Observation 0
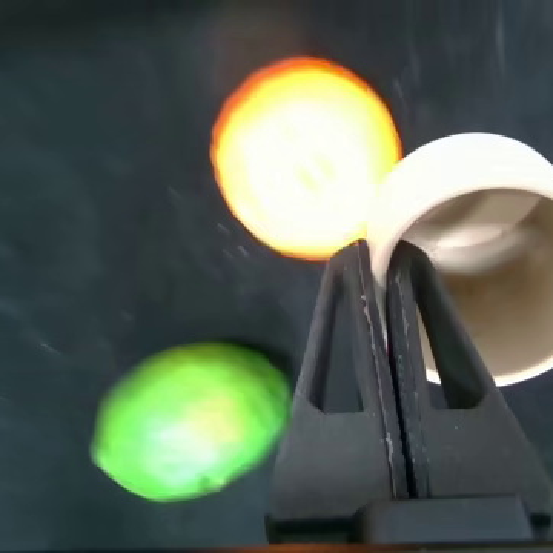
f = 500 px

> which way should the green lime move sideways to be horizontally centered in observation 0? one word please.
right
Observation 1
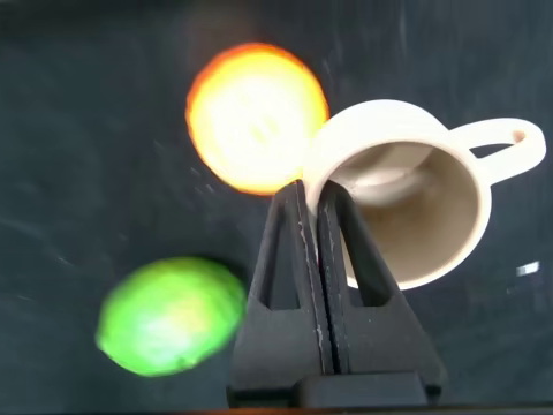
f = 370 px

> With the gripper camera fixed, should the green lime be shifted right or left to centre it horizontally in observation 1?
right
